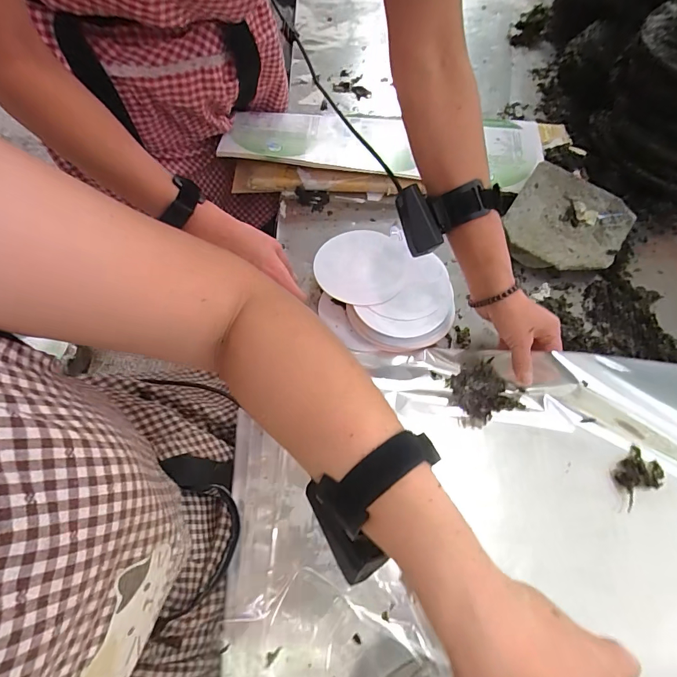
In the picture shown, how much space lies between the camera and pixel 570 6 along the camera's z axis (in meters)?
0.775

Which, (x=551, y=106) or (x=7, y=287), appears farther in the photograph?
(x=551, y=106)

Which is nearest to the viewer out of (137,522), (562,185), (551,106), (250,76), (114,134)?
(137,522)

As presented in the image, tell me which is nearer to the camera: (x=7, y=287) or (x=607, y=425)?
(x=7, y=287)

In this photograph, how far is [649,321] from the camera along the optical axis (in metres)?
0.521

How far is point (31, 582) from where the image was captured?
6.02 inches

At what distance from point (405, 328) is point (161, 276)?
0.320 m

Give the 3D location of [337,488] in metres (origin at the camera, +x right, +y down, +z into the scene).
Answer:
(-0.001, 0.088, 0.238)

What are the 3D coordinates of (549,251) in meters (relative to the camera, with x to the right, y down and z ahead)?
(0.281, -0.116, 0.539)

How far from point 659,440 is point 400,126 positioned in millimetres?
579

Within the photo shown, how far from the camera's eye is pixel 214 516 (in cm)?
41.8

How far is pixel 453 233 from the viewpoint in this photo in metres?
0.423

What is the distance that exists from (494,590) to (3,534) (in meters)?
0.218

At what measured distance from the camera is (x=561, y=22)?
2.577ft

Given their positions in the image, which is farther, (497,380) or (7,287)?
(497,380)

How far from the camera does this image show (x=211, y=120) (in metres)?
0.520

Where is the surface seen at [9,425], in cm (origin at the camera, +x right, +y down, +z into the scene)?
(-12.8, 3.4, 15.8)

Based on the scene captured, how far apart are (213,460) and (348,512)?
238 mm

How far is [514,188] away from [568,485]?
42.1 centimetres

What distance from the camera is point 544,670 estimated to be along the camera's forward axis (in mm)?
194

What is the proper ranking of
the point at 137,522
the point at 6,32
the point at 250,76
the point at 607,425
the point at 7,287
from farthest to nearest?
the point at 250,76 → the point at 607,425 → the point at 6,32 → the point at 137,522 → the point at 7,287

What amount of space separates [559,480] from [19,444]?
18.57 inches

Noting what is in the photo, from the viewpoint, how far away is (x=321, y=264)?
1.726 feet
